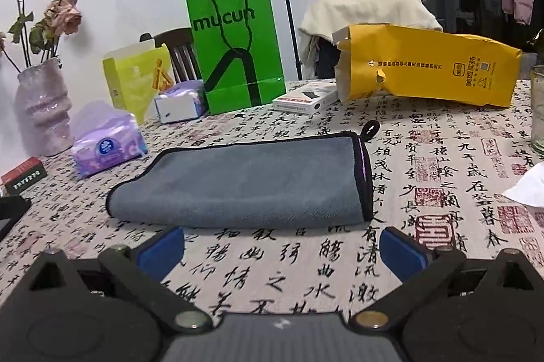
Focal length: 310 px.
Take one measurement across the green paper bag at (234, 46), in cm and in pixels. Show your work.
True size: about 17.0 cm
Endpoints: (196, 54), (277, 38)
Size in the image = sqrt((277 - 196)^2 + (54 - 38)^2) = 83 px
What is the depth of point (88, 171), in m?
0.459
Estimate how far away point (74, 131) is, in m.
0.445
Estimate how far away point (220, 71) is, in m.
0.618
